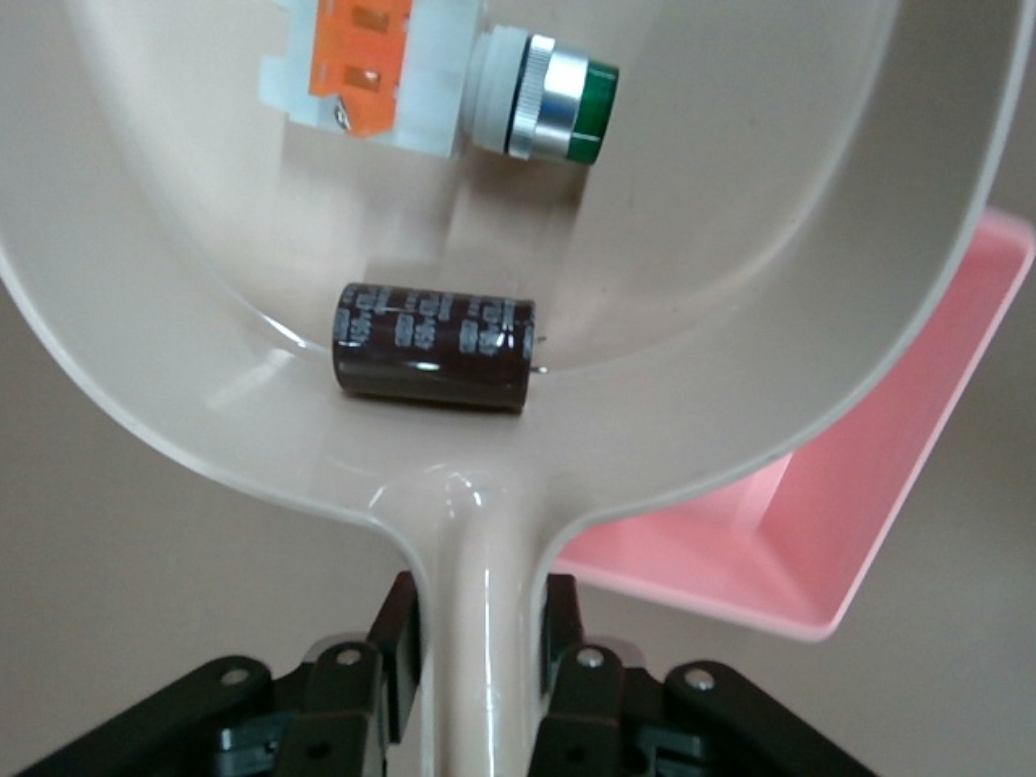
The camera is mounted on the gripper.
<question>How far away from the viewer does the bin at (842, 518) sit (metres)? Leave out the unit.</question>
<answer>0.379</answer>
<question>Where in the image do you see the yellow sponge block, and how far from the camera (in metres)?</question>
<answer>not in frame</answer>
